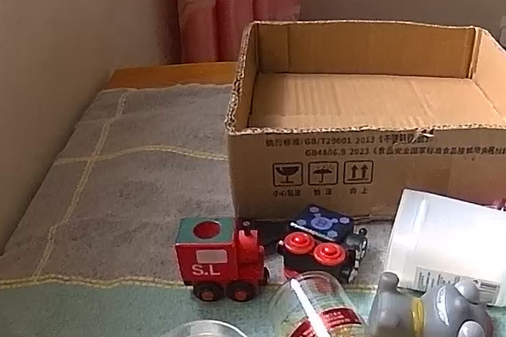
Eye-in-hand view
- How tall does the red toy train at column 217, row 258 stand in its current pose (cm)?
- approx. 4.6cm
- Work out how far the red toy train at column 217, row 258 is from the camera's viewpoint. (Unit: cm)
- approx. 32.4cm
